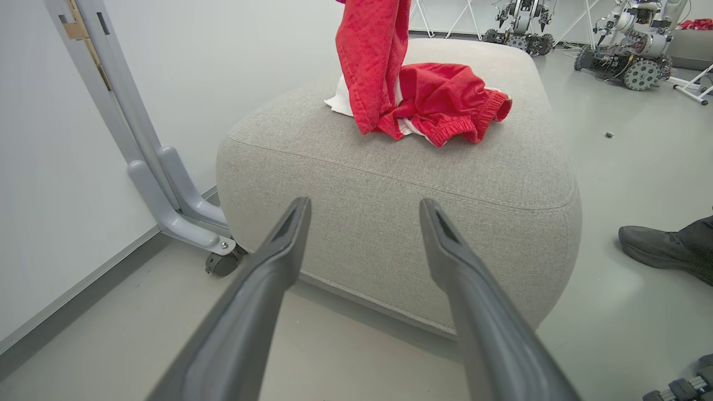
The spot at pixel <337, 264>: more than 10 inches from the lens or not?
yes
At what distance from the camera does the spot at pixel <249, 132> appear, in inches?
I'd say 16.9 inches.
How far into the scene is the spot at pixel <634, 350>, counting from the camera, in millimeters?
That's 474 millimeters.
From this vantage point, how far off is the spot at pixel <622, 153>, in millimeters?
Roughly 1057 millimeters.
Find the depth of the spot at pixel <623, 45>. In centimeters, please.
Depth: 174.5 centimeters.
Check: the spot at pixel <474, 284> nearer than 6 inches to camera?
yes
